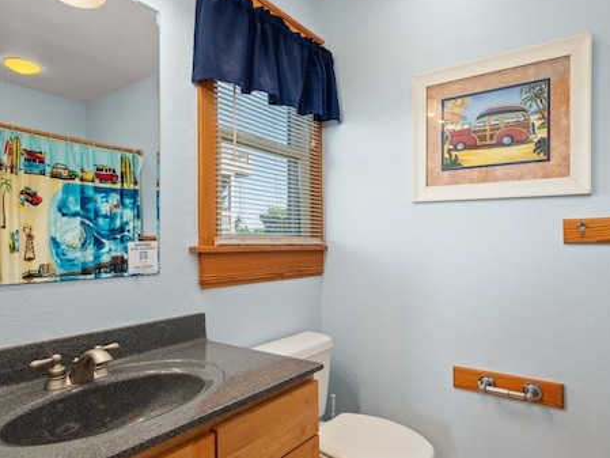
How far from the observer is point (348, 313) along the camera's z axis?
6.73ft

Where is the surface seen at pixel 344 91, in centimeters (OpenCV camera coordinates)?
(22, -74, 211)

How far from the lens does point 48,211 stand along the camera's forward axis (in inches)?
45.2

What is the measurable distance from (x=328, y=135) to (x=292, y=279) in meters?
0.82

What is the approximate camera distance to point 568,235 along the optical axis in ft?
4.79

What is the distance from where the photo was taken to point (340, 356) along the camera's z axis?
208 cm

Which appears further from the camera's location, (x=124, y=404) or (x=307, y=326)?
(x=307, y=326)

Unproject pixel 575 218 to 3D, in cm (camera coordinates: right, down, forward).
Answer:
(106, -4, 146)

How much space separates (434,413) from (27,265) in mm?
1702

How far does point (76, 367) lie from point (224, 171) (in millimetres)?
909

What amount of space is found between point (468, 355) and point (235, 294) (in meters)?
1.07

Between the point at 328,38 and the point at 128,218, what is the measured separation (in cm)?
152

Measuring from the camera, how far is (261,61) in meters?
1.78

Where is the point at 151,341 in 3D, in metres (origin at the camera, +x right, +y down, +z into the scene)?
(-0.52, 0.39, 1.34)

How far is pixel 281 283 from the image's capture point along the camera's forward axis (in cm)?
192

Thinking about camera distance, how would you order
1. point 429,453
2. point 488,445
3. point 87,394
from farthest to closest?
point 488,445 > point 429,453 > point 87,394

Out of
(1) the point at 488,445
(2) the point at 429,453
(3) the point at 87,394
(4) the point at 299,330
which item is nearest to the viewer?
(3) the point at 87,394

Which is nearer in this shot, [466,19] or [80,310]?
[80,310]

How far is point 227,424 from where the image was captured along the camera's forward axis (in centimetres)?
89

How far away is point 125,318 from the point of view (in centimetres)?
130

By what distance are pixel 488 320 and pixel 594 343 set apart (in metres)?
0.38

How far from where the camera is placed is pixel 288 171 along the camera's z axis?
203 centimetres

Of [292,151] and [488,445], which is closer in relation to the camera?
[488,445]
